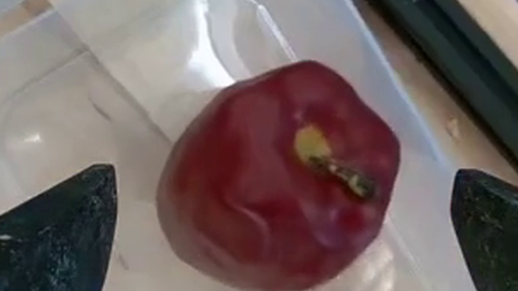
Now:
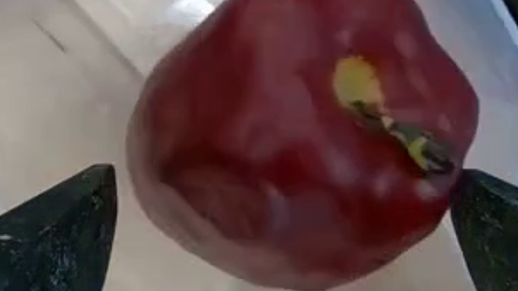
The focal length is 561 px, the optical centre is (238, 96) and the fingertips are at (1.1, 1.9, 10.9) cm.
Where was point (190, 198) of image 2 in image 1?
[214, 240]
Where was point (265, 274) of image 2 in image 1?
[263, 284]
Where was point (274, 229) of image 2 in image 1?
[265, 249]
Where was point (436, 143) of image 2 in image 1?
[367, 178]
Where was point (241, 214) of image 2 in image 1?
[247, 244]
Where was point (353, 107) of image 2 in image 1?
[310, 161]
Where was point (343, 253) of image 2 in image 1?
[313, 261]
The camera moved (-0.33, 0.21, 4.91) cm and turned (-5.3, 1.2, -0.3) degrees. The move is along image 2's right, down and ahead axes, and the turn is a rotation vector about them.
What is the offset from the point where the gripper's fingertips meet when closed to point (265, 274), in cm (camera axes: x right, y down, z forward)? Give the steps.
Same point in image 1: (263, 284)
Lens distortion: small
With the camera's turn undone = (263, 284) rotated by (5.3, -1.2, 0.3) degrees = (250, 228)
Shift in y = 228 − 274 = -46 px
Pixels from centre = 228 − 96 = 132 px
Depth = (focal length × move down − pixels from centre × move ahead) ÷ shift = (561 × 0.21 − 132 × 4.91) ÷ (-46) = (117.81 − 648.12) ÷ (-46) = -530.31 ÷ (-46) = 11.5 cm
Right of the camera = (x − centre x) × depth ÷ focal length = (265 − 238) × 11.5 ÷ 561 = 0.6 cm
Down from the camera = (y − centre y) × depth ÷ focal length = (274 − 96) × 11.5 ÷ 561 = 3.6 cm
Offset = (right, down, depth) − fingertips = (0.6, 3.6, 11.5) − (1.1, 1.9, 10.9) = (-0.5, 1.7, 0.6) cm
Is that point where the fingertips would close? no
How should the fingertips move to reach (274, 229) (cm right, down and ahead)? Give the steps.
Same point in image 1: (265, 249)
Lens distortion: small
With the camera's turn undone = (265, 249) rotated by (5.3, -1.2, 0.3) degrees = (252, 194)
Shift in y = 194 − 229 = -35 px
Pixels from centre = 194 − 96 = 98 px
Depth = (focal length × move down − pixels from centre × move ahead) ÷ shift = (561 × 0.21 − 98 × 4.91) ÷ (-35) = (117.81 − 481.18) ÷ (-35) = -363.37 ÷ (-35) = 10.4 cm
Right of the camera = (x − centre x) × depth ÷ focal length = (274 − 238) × 10.4 ÷ 561 = 0.7 cm
Down from the camera = (y − centre y) × depth ÷ focal length = (229 − 96) × 10.4 ÷ 561 = 2.5 cm
Offset = (right, down, depth) − fingertips = (0.7, 2.5, 10.4) − (1.1, 1.9, 10.9) = (-0.4, 0.6, -0.5) cm
Is that point where the fingertips would close? yes
